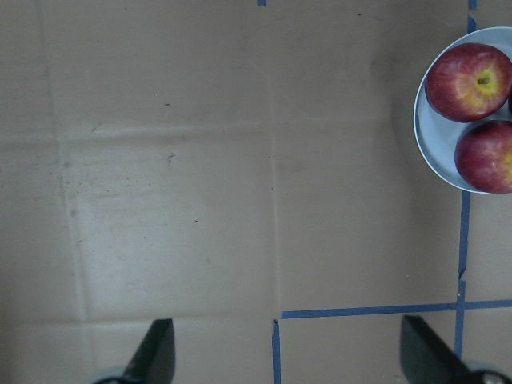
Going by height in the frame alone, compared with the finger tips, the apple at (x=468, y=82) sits higher.
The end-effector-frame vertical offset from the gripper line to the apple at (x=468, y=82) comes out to 0.144 m up.
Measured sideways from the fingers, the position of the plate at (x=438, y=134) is 0.196 m right.
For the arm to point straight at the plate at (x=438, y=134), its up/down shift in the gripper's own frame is 0.098 m up.
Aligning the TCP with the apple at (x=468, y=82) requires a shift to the right.
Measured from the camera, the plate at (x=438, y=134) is 0.433 m away.
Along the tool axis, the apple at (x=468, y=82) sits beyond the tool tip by 0.216 m.
